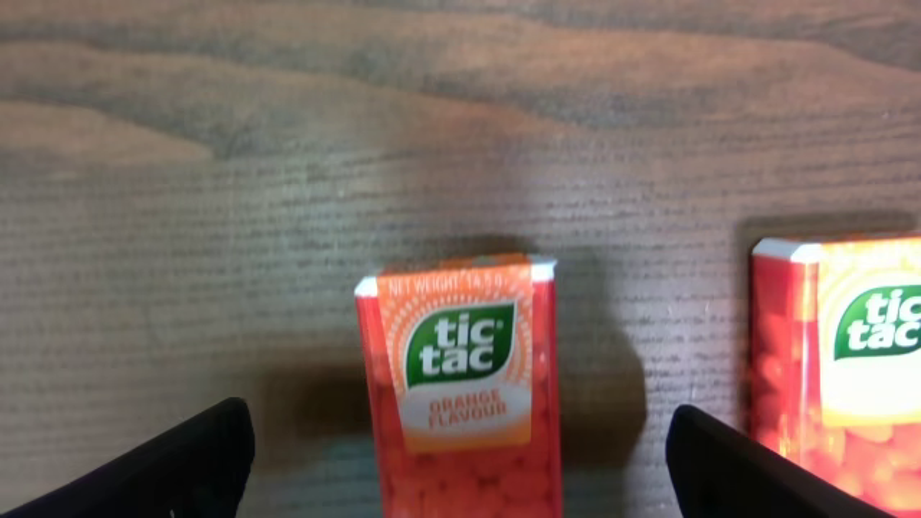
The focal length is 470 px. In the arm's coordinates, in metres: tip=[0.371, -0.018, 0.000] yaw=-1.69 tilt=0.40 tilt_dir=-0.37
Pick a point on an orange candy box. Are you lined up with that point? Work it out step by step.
Orange candy box: at (461, 389)
Going straight down, the gripper lands at: (451, 432)
Gap right in the image: about 0.002 m
Gap up in the image: about 0.011 m
Image right, in the arm's axes = (cos(yaw), sin(yaw)) = (cos(-1.69), sin(-1.69)) = (-0.119, -0.993)
Image up, in the arm's axes = (-sin(yaw), cos(yaw)) = (0.993, -0.119)
Move = gap right * image right + gap up * image up = 0.002 * (-0.119, -0.993) + 0.011 * (0.993, -0.119) = (0.011, -0.003) m
Target = tip + move = (0.371, -0.018) + (0.011, -0.003) = (0.382, -0.021) m
Length of the move = sqrt(0.011^2 + (-0.003)^2) = 0.011 m
Lined up (within 0.02 m)? 0.011 < 0.02, so yes
